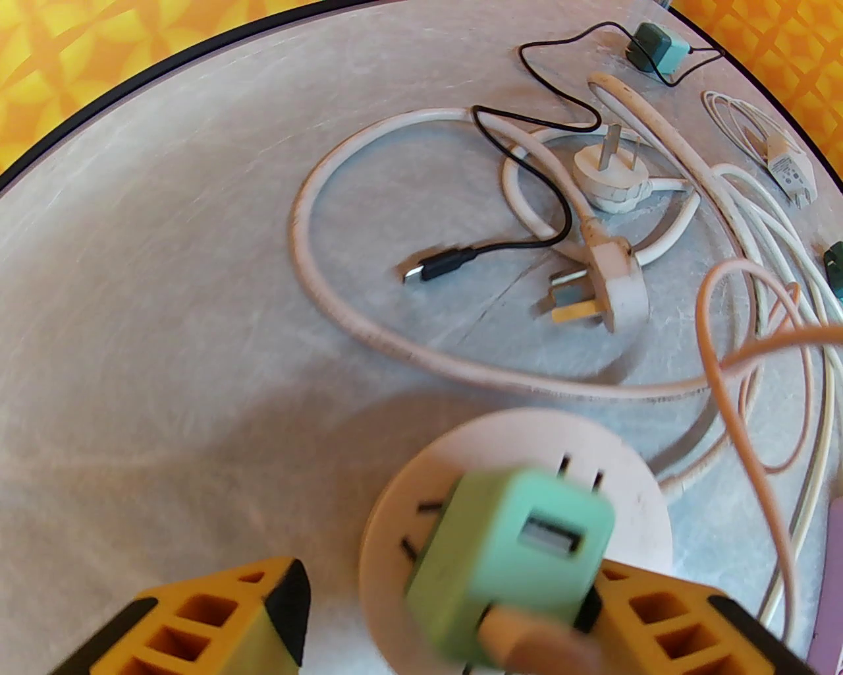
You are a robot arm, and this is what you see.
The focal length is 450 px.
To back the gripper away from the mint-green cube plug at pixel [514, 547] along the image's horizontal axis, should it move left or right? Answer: Left
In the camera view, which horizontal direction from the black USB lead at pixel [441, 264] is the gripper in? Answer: Left
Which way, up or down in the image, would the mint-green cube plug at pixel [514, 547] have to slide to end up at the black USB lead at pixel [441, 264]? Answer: Up
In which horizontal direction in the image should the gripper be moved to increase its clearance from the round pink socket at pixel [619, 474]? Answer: Left
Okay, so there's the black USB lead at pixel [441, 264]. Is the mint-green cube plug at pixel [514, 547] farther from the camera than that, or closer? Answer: Closer
